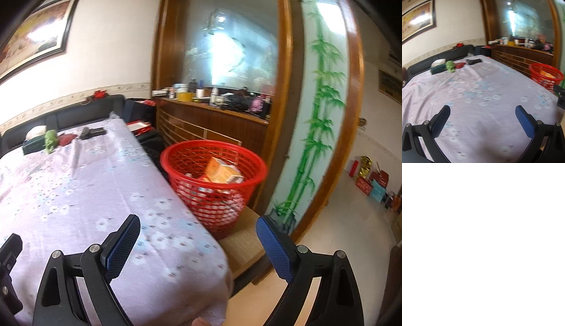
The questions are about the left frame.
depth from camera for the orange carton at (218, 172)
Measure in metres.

0.343

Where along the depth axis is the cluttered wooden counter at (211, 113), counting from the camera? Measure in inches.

26.6

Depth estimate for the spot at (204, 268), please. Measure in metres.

0.153

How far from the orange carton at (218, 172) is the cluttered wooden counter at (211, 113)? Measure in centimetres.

43.2

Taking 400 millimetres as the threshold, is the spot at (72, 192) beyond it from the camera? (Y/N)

N

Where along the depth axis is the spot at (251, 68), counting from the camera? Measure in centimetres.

59.2

